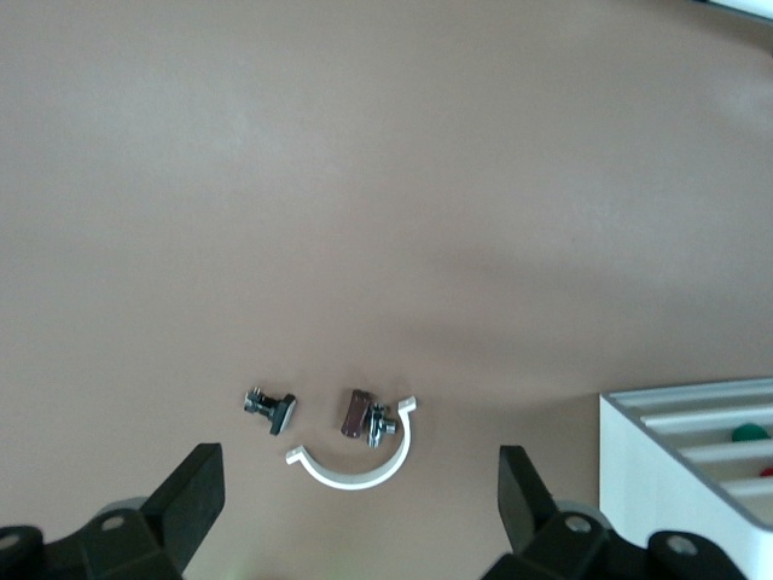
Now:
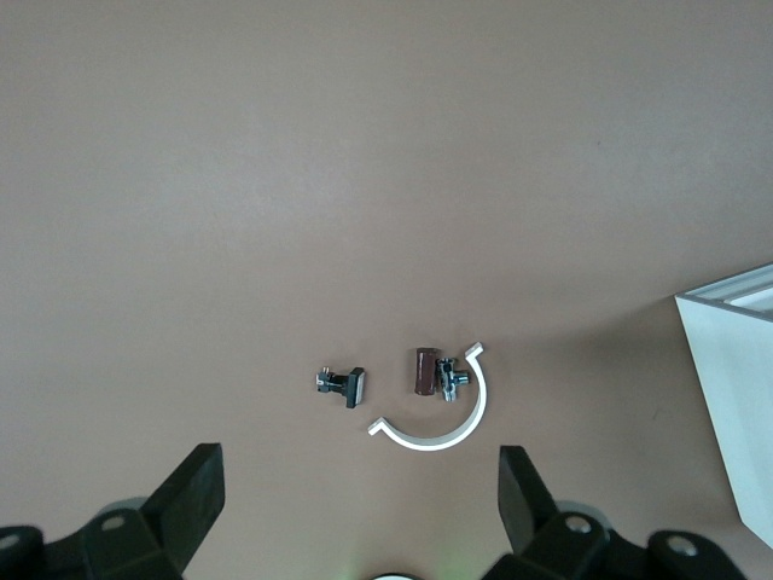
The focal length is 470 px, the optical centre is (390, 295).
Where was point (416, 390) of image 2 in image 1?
[342, 429]
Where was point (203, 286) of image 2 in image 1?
[146, 277]
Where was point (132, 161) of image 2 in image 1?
[95, 124]
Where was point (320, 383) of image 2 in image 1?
[248, 403]
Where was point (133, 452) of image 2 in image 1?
[26, 428]
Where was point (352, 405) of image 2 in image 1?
[276, 431]
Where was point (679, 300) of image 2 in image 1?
[602, 400]
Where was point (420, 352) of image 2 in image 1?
[356, 395]
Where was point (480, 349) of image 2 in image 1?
[413, 406]
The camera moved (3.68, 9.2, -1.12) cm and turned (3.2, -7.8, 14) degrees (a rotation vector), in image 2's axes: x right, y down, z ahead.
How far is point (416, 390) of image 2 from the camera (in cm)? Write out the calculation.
Match in image 1: (342, 429)
Lens distortion: small
Without the rotation = (342, 429) rotated by (-3.2, 7.8, -14) degrees = (443, 458)
Disparity in y = 458 - 390 = 68 px
Pixels from centre = 458 - 295 = 163 px
Depth = (focal length × move down - pixels from centre × move ahead) / disparity = (470 × 9.2 - 163 × (-1.12)) / 68 = (4324 - (-182.56)) / 68 = 4506.56 / 68 = 66.3 cm
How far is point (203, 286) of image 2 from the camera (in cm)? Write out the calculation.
Match in image 1: (146, 277)
Lens distortion: small
Without the rotation = (146, 277) rotated by (-3.2, 7.8, -14) degrees = (227, 352)
Disparity in y = 352 - 286 = 66 px
Pixels from centre = 352 - 295 = 57 px
Depth = (focal length × move down - pixels from centre × move ahead) / disparity = (470 × 9.2 - 57 × (-1.12)) / 66 = (4324 - (-63.84)) / 66 = 4387.84 / 66 = 66.5 cm
